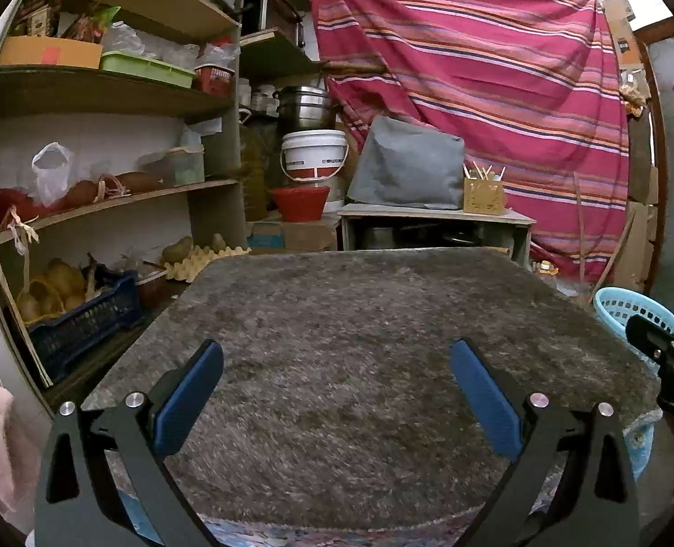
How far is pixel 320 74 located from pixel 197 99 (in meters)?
0.795

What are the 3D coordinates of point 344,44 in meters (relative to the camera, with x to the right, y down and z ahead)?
(0.039, -1.170, 1.076)

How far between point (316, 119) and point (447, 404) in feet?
3.885

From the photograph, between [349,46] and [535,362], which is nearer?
[535,362]

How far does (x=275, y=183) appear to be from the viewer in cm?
122.5

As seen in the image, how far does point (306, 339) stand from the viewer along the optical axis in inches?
13.65

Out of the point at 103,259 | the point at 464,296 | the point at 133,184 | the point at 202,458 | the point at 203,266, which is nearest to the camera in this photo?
the point at 202,458

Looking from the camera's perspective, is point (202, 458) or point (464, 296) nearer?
point (202, 458)

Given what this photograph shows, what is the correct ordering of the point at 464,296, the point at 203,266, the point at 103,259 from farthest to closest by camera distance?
the point at 203,266 > the point at 103,259 > the point at 464,296

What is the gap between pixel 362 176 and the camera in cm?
114.3

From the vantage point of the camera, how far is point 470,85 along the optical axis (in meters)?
1.010

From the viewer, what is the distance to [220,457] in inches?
7.01

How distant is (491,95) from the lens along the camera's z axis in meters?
1.005

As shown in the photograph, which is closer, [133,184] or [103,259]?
[133,184]

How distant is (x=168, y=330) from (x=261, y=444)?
25.3 centimetres

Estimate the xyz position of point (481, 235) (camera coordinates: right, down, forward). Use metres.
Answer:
(0.609, -0.156, 1.059)

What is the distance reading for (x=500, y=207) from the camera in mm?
886

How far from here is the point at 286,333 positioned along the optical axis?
0.363 meters

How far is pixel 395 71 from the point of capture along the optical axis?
106.6cm

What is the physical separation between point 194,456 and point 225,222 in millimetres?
909

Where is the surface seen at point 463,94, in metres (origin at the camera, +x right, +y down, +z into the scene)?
(0.609, -0.850, 1.035)

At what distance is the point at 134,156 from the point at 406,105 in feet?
3.816

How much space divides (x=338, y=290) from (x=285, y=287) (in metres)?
0.097
